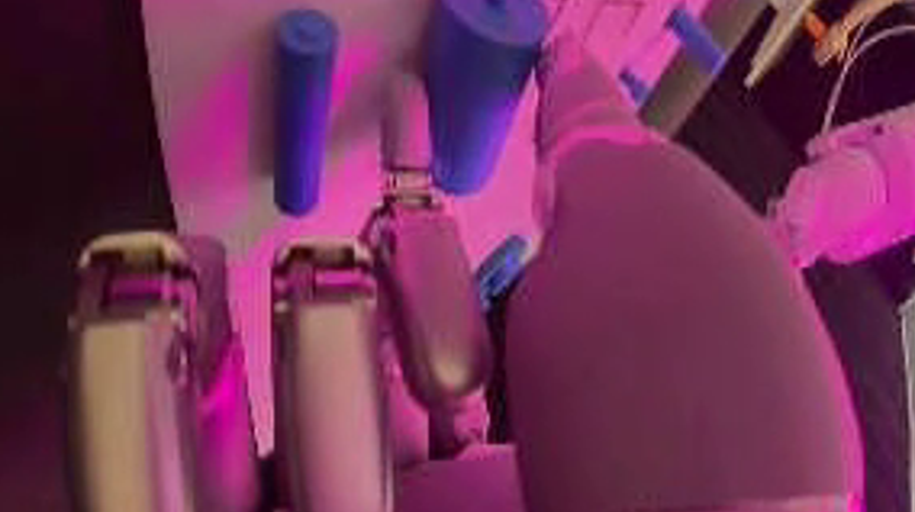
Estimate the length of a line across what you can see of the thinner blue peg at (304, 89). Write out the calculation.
Actual size ≈ 4.7 cm
Edges: (304, 11), (304, 214)
Apparent size = 214 - 11 = 203 px
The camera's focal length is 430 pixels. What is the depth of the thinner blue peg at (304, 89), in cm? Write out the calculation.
Depth = focal length · actual size / apparent size = 430 · 4.7 / 203 = 10.0 cm
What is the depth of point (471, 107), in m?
0.13
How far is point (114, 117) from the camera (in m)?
0.08
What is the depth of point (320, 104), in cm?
9.7
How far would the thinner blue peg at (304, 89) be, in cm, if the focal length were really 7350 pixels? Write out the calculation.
Depth = focal length · actual size / apparent size = 7350 · 4.7 / 203 = 170.2 cm
